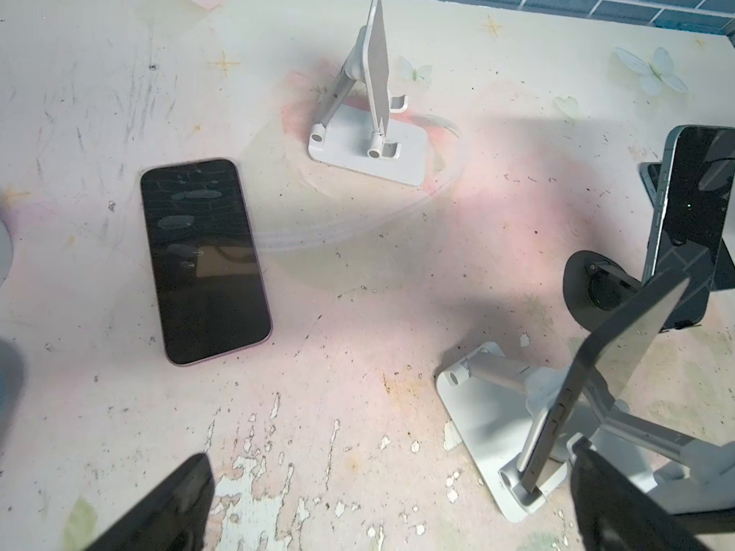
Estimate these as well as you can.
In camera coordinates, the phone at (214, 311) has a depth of 267 millimetres.
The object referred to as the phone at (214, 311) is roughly 147 millimetres long.
